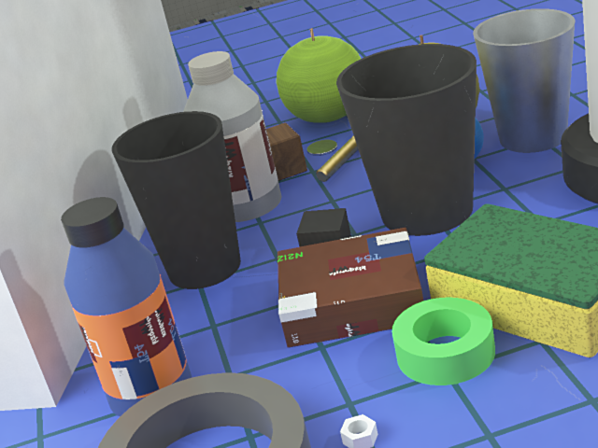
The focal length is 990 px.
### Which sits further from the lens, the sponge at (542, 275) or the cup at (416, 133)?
The cup.

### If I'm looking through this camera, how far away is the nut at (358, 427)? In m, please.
0.511 m.

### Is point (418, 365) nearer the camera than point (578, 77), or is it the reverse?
Point (418, 365).

